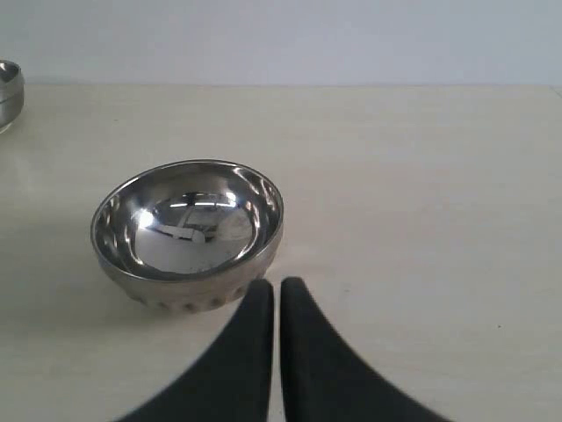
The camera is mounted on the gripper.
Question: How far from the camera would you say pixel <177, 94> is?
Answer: Roughly 644 millimeters.

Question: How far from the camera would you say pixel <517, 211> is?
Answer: Roughly 420 millimeters.

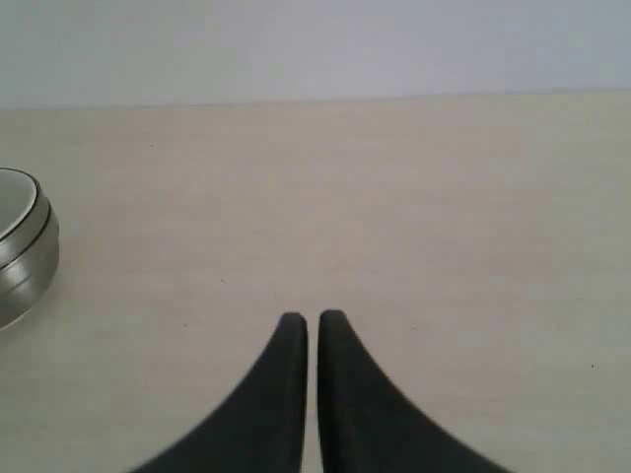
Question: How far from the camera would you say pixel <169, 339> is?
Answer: Roughly 343 millimeters.

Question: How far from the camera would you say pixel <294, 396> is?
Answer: Roughly 79 millimeters.

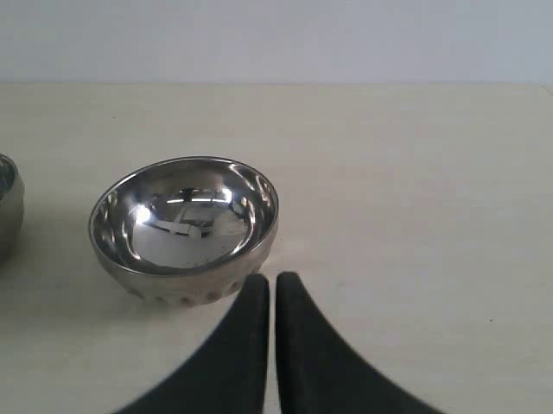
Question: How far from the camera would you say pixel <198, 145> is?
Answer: Roughly 518 millimeters.

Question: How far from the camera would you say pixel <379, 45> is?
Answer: Roughly 625 millimeters.

